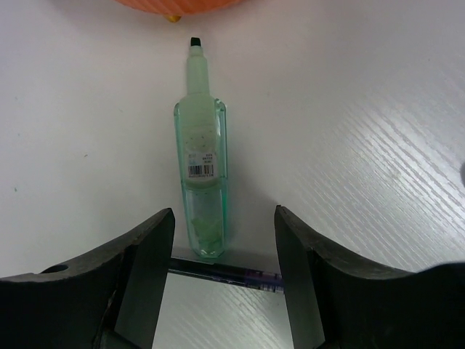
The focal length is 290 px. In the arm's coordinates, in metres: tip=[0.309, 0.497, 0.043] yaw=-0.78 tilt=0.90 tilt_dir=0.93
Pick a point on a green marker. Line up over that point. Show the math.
Green marker: pixel (203, 182)
Going straight down, the gripper lands at: (224, 213)
Error right in the picture: about -0.009 m
Error up in the picture: about 0.016 m
Picture right, in the arm's axes = (cos(yaw), sin(yaw)) = (cos(-0.78), sin(-0.78)) = (0.711, -0.703)
Picture up, in the arm's axes = (-sin(yaw), cos(yaw)) = (0.703, 0.711)
Move = error right * picture right + error up * picture up = -0.009 * (0.711, -0.703) + 0.016 * (0.703, 0.711) = (0.005, 0.018) m
Goal = tip + move = (0.309, 0.497) + (0.005, 0.018) = (0.314, 0.515) m
Length of the move = sqrt(0.005^2 + 0.018^2) = 0.019 m
Lined up before moving (within 0.02 m)? 0.019 < 0.02, so yes
